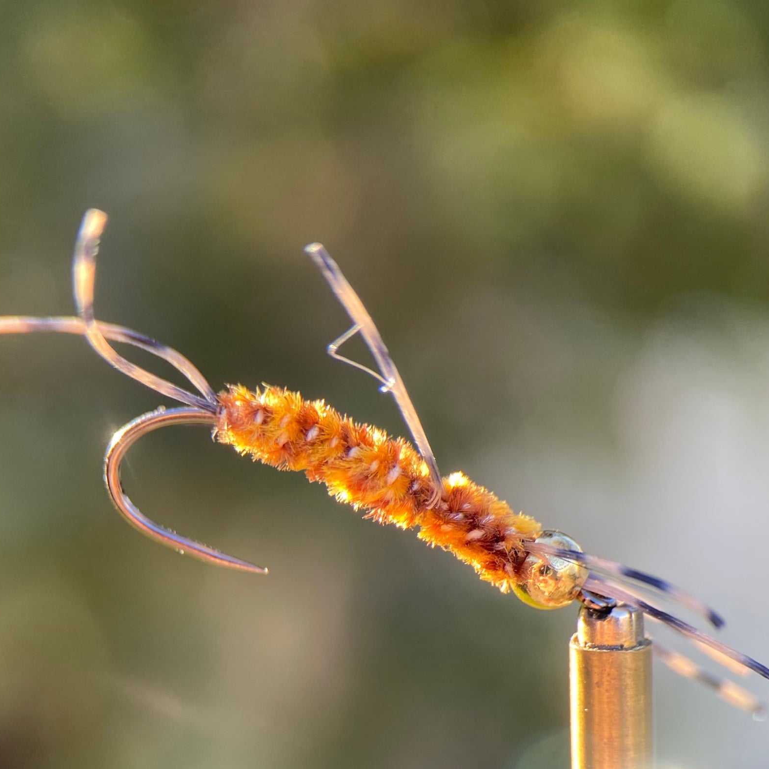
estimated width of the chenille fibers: 0.3 cm.
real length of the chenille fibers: 1.4 cm.
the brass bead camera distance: 4.4 cm.
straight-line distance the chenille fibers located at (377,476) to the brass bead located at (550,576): 0.8 cm.
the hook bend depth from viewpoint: 4.8 cm.
